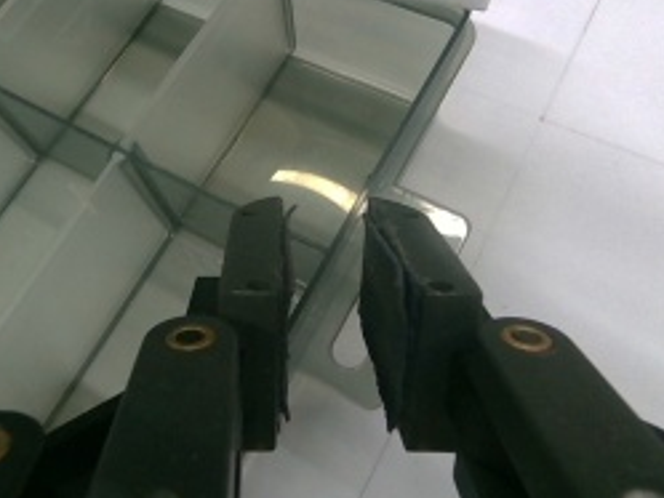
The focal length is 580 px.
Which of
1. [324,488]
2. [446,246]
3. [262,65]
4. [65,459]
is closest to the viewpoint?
[65,459]

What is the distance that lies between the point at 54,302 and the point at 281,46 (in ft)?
0.304

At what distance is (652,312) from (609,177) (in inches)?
1.41

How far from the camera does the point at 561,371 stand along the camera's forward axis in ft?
0.219

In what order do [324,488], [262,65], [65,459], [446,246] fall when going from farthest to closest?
1. [262,65]
2. [324,488]
3. [446,246]
4. [65,459]

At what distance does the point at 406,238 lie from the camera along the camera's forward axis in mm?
88

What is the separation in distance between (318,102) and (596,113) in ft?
0.244

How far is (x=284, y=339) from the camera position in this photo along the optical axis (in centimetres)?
7.9

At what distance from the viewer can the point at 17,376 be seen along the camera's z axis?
0.373 feet

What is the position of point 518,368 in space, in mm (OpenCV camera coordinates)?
(21, 13, 67)

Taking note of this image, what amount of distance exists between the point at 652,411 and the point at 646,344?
0.58 inches

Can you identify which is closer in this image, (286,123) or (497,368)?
(497,368)

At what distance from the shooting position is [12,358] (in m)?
0.109

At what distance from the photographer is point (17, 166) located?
15.3 cm

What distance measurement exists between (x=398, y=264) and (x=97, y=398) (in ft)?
0.304

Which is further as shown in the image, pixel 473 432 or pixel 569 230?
pixel 569 230

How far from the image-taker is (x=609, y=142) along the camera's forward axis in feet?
0.518

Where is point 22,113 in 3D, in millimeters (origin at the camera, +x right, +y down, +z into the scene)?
(-71, -31, 126)

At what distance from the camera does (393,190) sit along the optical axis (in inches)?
6.05

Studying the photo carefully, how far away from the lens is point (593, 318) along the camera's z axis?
143 mm

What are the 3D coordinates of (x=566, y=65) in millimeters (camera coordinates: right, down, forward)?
(65, -51, 166)

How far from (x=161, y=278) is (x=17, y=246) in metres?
0.043
